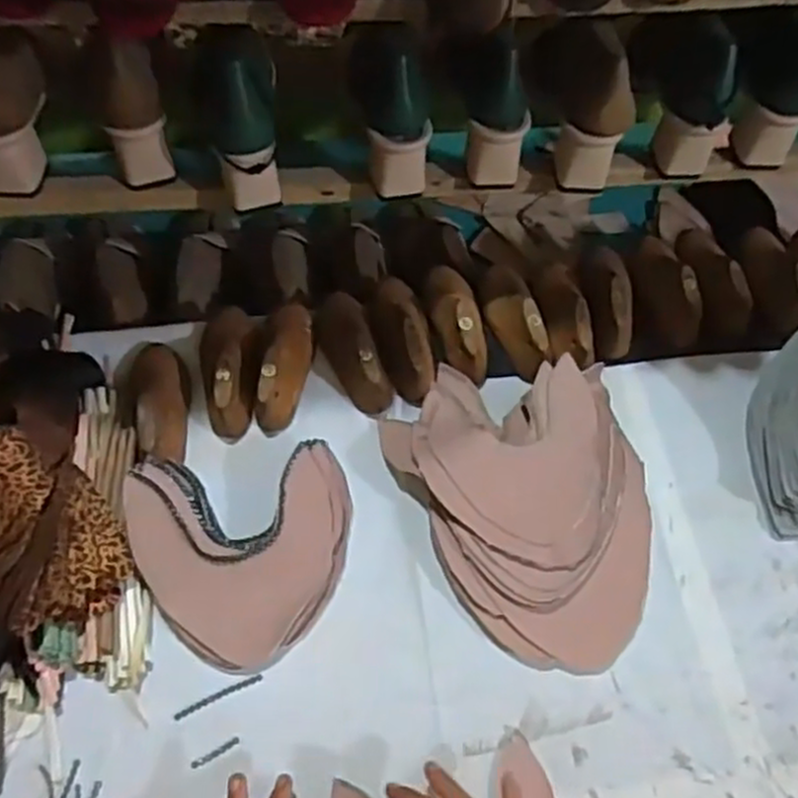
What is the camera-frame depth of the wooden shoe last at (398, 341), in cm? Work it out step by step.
Opposite edges: (381, 279), (420, 405)
Real size across the line of sight ≈ 12.8 cm
Size in pixels = √((420 − 381)² + (405 − 279)²) = 132 px
Focal length ≈ 770 px
Distance = focal length × real size ÷ size in pixels = 770 × 12.8 ÷ 132 = 74.7 cm
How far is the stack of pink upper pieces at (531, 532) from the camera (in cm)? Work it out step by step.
Opposite edges: (565, 353), (565, 671)
Real size across the line of sight ≈ 27.2 cm
Size in pixels = 671 − 353 = 318 px
Distance = focal length × real size ÷ size in pixels = 770 × 27.2 ÷ 318 = 65.9 cm
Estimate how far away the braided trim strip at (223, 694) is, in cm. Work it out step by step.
Opposite edges: (173, 717), (262, 675)
Real size across the line of sight ≈ 7.7 cm
Size in pixels = √((262 − 173)² + (717 − 675)²) = 98 px
Distance = focal length × real size ÷ size in pixels = 770 × 7.7 ÷ 98 = 60.5 cm
